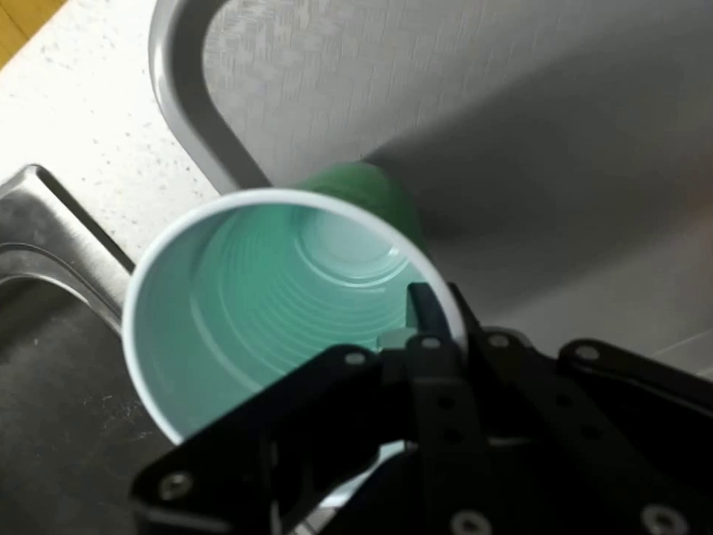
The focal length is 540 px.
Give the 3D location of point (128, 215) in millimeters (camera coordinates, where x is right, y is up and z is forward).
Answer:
(-127, 29, 297)

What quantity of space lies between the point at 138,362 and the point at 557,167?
0.202m

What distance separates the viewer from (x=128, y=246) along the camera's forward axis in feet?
1.004

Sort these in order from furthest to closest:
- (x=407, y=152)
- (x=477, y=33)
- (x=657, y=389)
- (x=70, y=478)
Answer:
(x=70, y=478)
(x=407, y=152)
(x=477, y=33)
(x=657, y=389)

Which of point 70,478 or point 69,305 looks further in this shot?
point 70,478

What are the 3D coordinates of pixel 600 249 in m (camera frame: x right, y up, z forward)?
(0.120, 0.009, 0.272)

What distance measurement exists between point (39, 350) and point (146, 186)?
16.6cm

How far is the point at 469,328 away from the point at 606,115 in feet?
0.522

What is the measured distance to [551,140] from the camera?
0.828 feet

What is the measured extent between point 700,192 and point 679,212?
0.46 inches

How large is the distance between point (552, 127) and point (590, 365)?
0.531ft

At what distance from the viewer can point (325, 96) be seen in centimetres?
25.7

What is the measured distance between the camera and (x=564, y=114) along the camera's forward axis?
0.811ft

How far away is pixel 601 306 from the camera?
0.933ft

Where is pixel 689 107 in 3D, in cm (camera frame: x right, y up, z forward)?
(14.4, 6.9, 24.0)

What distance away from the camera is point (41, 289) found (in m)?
0.336

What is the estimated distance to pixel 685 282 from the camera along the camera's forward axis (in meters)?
0.274

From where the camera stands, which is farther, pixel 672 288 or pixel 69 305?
pixel 69 305

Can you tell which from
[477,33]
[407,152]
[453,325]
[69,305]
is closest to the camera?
[453,325]

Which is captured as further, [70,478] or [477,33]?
[70,478]

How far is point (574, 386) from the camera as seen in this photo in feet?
0.339

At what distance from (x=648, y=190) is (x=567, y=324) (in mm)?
78

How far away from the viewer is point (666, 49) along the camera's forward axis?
0.231 metres
